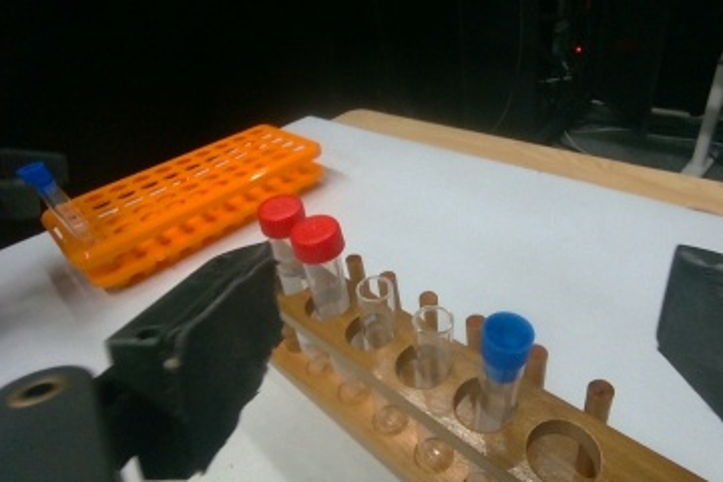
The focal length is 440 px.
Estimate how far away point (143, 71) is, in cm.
94.6
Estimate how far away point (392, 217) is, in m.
0.420
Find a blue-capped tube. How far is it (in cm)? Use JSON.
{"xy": [507, 330], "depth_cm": 14.0}
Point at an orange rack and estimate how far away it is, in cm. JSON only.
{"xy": [155, 215], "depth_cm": 38.3}
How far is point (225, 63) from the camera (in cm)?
112.6
